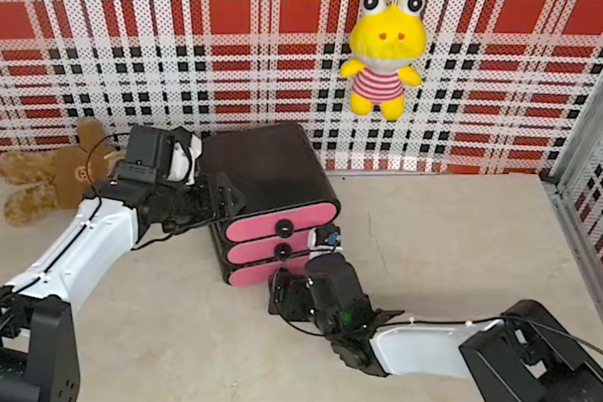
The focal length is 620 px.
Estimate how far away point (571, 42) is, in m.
1.05
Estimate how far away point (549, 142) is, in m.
1.22
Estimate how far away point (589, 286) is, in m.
1.09
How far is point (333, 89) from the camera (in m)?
1.15
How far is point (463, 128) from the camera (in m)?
1.21
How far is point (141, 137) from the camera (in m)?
0.77
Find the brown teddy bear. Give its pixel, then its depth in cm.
(44, 182), 114.8 cm
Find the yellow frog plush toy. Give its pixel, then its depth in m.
(386, 35), 0.937 m
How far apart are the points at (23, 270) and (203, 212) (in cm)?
42.0
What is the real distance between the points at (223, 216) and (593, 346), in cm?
48.8
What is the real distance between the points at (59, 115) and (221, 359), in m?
0.57
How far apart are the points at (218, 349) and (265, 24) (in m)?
0.55
